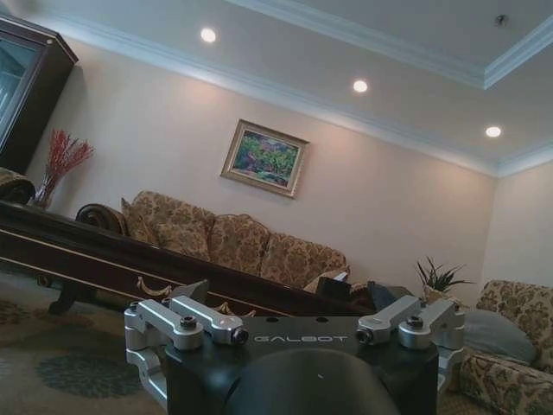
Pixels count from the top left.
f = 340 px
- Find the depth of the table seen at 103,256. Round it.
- ~4 ft.
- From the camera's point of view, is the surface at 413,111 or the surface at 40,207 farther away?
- The surface at 413,111.
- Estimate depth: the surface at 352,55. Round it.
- ~9 ft.
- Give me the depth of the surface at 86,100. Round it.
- ~11 ft.
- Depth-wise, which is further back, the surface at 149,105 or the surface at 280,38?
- The surface at 149,105.
